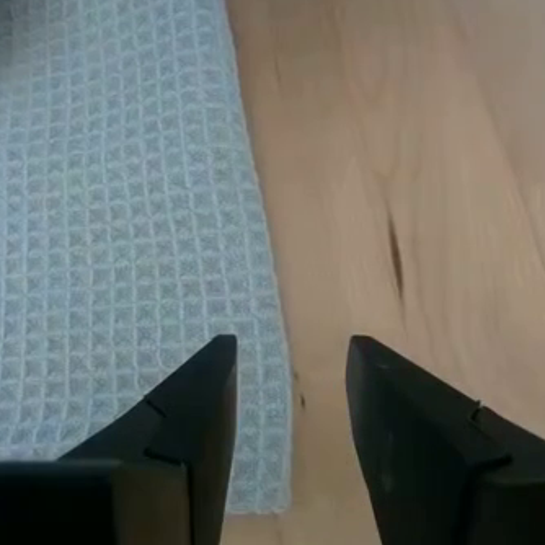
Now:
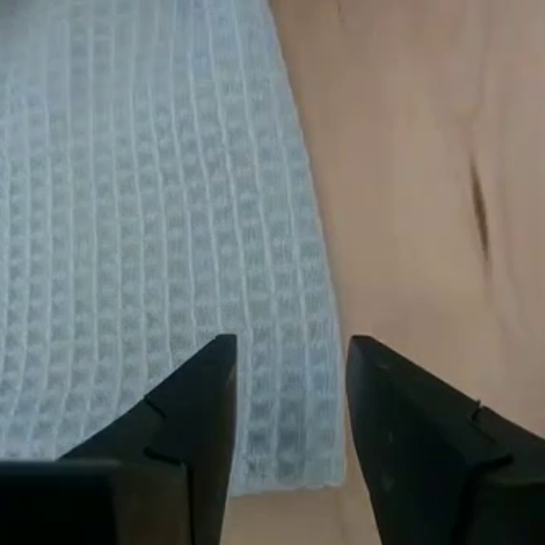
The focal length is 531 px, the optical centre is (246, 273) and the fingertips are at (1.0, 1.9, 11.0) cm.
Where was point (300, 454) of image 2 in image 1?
[253, 481]
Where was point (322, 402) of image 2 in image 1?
[272, 433]
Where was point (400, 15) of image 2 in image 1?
[331, 85]
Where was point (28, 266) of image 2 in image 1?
[3, 305]
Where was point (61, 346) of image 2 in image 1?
[34, 382]
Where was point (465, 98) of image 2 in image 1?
[385, 157]
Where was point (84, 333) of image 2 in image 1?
[56, 370]
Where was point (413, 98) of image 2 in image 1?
[342, 155]
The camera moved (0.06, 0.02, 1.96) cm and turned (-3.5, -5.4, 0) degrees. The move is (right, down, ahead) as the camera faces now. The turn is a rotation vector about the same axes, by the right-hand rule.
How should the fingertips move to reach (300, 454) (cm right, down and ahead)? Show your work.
In image 1: (253, 481)
Lens distortion: small
With the camera's turn undone = (253, 481) rotated by (3.5, 5.4, 0) degrees = (303, 445)
Disparity in y = 445 - 454 = -9 px, too small to triangulate
Estimated depth ~ 13.3 cm
Right of the camera = (x - centre x) * depth / focal length = (300 - 246) * 13.3 / 531 = 1.4 cm
Down from the camera = (y - centre y) * depth / focal length = (454 - 273) * 13.3 / 531 = 4.5 cm
From the fingertips = (right, down, depth) - fingertips = (1.4, 4.5, 13.3) - (1.0, 1.9, 11.0) = (0.4, 2.6, 2.3) cm
Between the fingers? no
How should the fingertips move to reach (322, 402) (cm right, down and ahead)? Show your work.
In image 1: (272, 433)
Lens distortion: small
With the camera's turn undone = (272, 433) rotated by (3.5, 5.4, 0) degrees = (322, 399)
Disparity in y = 399 - 402 = -3 px, too small to triangulate
Estimated depth ~ 13.5 cm
Right of the camera = (x - centre x) * depth / focal length = (322 - 246) * 13.5 / 531 = 1.9 cm
Down from the camera = (y - centre y) * depth / focal length = (402 - 273) * 13.5 / 531 = 3.3 cm
From the fingertips = (right, down, depth) - fingertips = (1.9, 3.3, 13.5) - (1.0, 1.9, 11.0) = (0.9, 1.4, 2.5) cm
Between the fingers? no
